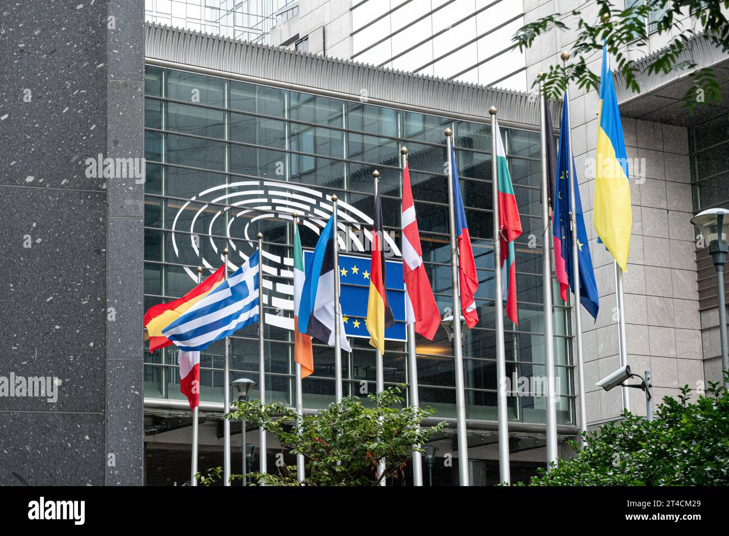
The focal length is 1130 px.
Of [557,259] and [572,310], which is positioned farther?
[572,310]

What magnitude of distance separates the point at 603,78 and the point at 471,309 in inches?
220

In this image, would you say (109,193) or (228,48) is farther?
(228,48)

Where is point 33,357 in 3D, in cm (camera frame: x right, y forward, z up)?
(-264, 900, -71)

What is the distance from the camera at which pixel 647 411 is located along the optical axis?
60.0 ft

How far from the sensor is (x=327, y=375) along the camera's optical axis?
36.1 metres

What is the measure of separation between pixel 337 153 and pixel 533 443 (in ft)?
41.8

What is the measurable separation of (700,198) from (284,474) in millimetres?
18438

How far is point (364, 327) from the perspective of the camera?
3350cm

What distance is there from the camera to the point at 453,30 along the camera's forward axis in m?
48.8

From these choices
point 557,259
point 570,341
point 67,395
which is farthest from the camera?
point 570,341

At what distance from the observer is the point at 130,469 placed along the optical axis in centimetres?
902

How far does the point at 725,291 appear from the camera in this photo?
128 feet

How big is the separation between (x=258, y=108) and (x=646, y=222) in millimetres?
14555

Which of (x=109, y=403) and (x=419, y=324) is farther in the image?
(x=419, y=324)

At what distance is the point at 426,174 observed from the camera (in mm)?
40344

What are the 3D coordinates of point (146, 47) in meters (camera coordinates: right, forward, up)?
(-6.99, 36.22, 7.08)

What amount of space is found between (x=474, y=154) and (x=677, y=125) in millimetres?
8083

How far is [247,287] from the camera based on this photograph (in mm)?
26406

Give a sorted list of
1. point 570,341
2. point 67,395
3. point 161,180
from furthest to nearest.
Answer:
point 570,341 > point 161,180 > point 67,395

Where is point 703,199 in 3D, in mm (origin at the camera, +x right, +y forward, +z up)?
(12588, 41906, 2551)

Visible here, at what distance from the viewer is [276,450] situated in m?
38.4
